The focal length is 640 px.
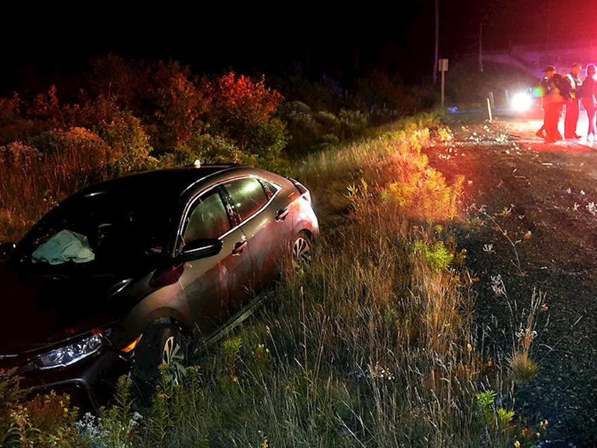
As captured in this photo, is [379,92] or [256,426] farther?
[379,92]

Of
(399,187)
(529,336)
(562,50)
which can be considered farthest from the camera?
(562,50)

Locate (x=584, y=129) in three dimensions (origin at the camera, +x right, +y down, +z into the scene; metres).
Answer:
(8.31, -2.75, 18.75)

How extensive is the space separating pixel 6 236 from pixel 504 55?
7491 cm

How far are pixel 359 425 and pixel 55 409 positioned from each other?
1.71m

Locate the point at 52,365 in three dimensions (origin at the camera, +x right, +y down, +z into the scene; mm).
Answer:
(-1531, 882, 3959)

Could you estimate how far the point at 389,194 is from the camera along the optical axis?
29.8 feet

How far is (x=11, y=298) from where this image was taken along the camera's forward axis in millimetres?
4500

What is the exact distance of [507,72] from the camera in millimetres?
57420

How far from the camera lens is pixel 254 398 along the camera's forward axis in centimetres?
402

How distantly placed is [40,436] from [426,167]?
10.0 metres

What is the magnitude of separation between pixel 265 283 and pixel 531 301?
2334 millimetres

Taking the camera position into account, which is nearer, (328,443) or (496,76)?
(328,443)

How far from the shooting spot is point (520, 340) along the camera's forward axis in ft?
15.0

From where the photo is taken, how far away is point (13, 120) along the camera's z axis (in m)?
17.0

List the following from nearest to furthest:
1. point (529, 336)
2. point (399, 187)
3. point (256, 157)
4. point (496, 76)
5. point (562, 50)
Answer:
point (529, 336)
point (399, 187)
point (256, 157)
point (496, 76)
point (562, 50)

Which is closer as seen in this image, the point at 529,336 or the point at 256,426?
the point at 256,426

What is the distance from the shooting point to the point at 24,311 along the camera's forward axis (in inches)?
168

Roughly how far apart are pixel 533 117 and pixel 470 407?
23.1 metres

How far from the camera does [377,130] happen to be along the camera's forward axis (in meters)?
24.0

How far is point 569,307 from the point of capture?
17.6 feet

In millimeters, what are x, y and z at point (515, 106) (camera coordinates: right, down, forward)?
(10273, -5560, 30517)

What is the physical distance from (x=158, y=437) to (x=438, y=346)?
201cm
